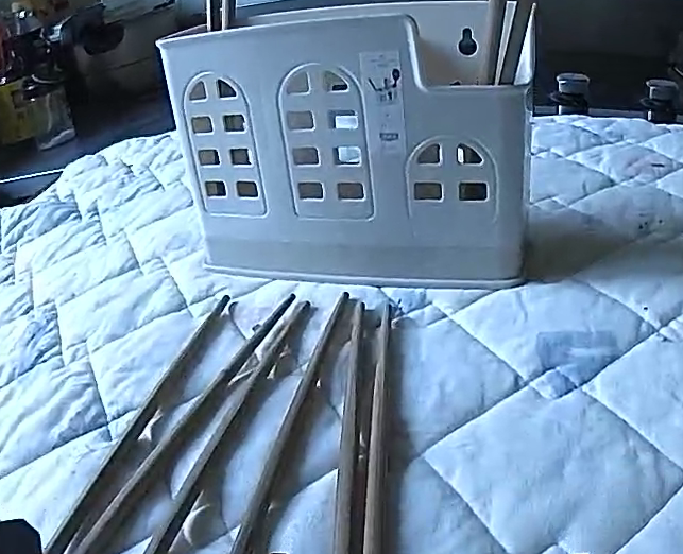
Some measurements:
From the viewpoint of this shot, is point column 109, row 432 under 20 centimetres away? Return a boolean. false
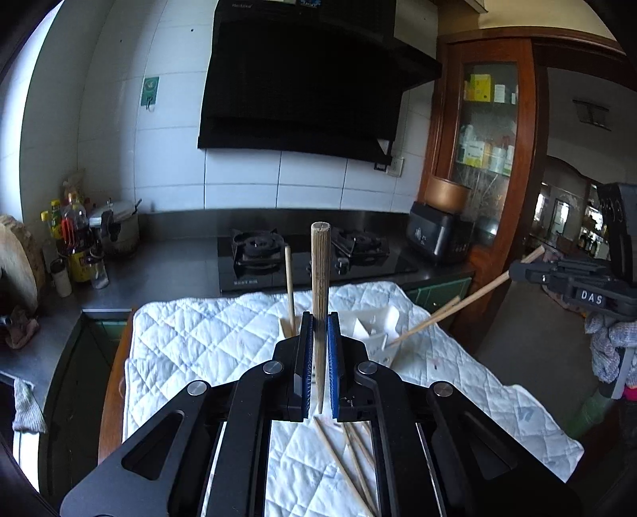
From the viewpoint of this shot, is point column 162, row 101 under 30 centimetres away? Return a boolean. false
